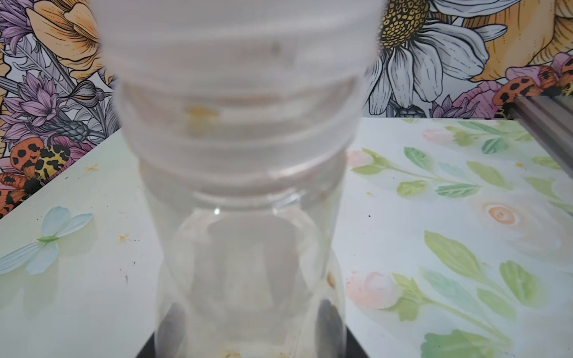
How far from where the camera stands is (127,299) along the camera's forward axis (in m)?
0.237

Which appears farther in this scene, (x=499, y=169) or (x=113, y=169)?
(x=113, y=169)

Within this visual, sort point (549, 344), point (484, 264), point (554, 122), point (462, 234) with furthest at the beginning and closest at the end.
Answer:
point (554, 122) > point (462, 234) > point (484, 264) > point (549, 344)

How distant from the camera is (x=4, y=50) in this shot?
0.315 meters

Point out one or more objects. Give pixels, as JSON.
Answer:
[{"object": "bottle", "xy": [244, 266]}]

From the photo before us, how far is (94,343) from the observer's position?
20.8 centimetres

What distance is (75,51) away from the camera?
0.417 meters

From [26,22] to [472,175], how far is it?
657 millimetres

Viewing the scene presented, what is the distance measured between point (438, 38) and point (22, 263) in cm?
66.4

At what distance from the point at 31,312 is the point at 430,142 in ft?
1.708

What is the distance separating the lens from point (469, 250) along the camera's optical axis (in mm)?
267

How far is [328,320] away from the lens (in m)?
0.100

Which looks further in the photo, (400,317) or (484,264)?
(484,264)

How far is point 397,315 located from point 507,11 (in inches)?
17.84

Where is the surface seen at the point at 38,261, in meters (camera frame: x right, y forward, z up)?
(-0.293, 0.271, -0.091)

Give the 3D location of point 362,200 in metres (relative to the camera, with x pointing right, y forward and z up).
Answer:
(0.088, 0.323, -0.023)

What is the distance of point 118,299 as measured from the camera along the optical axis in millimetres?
236

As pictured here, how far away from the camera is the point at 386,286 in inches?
9.53
